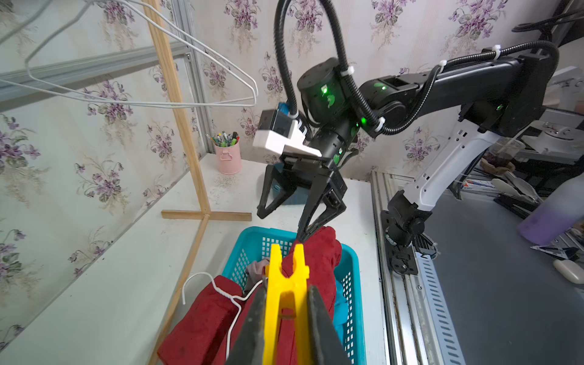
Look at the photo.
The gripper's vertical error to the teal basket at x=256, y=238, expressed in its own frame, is 24.0cm down.
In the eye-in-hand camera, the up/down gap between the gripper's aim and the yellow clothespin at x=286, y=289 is 0.6cm up.
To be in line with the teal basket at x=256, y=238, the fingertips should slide 7.4cm left.
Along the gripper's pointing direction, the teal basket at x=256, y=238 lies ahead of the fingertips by 30.4cm.
